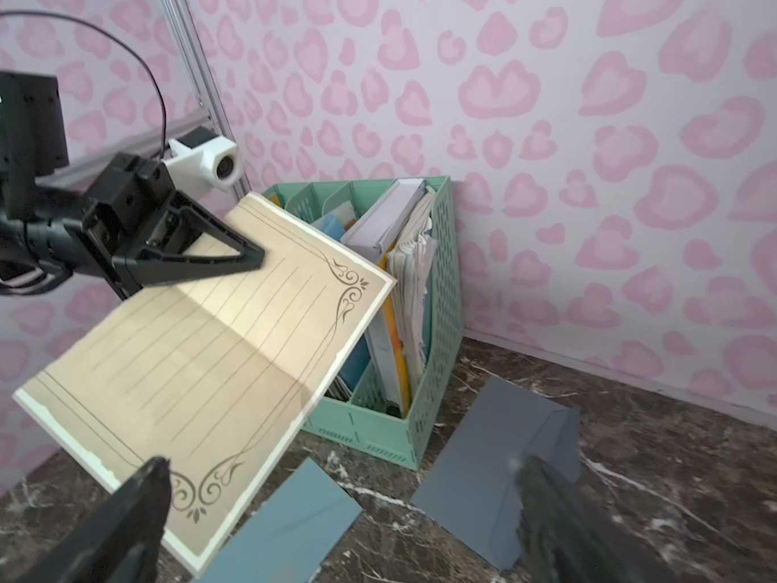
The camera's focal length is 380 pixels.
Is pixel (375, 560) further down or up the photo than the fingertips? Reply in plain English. In the photo, pixel (375, 560) appears further down.
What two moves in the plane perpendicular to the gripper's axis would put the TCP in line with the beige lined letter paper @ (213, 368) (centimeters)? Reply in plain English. It's 7.8 cm left and 6.8 cm down in the gripper's frame.
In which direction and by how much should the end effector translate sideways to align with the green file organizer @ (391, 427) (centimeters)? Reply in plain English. I'd say 5.9 cm right.
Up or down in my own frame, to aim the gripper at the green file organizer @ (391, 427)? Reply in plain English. In the gripper's frame, pointing straight at the green file organizer @ (391, 427) requires the gripper to move down.
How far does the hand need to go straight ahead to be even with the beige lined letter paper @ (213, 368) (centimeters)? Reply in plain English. 11.5 cm forward.
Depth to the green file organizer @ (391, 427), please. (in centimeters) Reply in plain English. Looks like 47.6 cm.
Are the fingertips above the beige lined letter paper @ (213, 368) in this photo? No.
